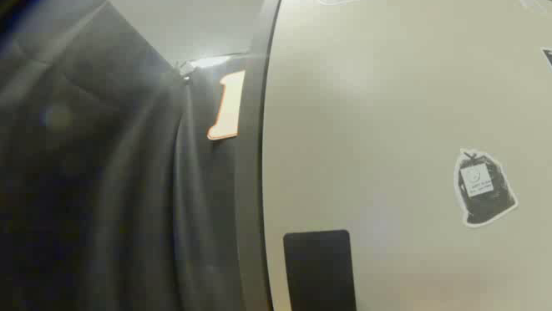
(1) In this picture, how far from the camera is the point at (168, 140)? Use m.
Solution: 0.863 m
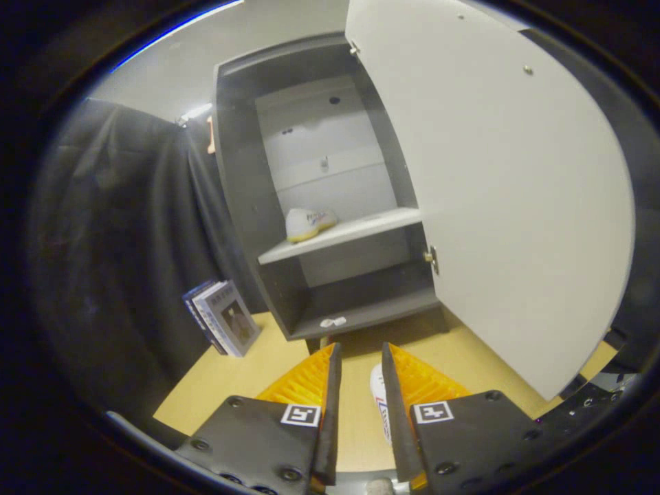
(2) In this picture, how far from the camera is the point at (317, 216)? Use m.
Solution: 0.469 m
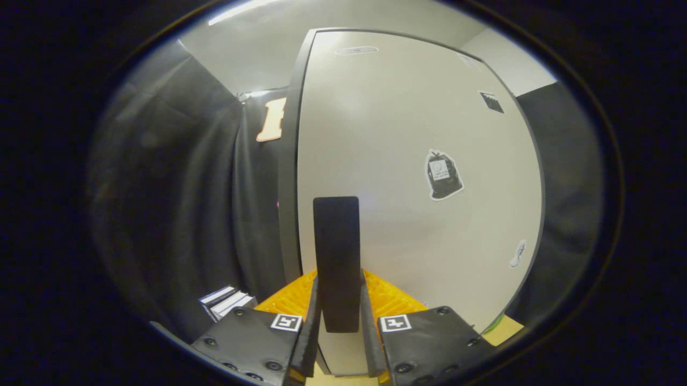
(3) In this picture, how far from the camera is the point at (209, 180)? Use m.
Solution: 0.556 m
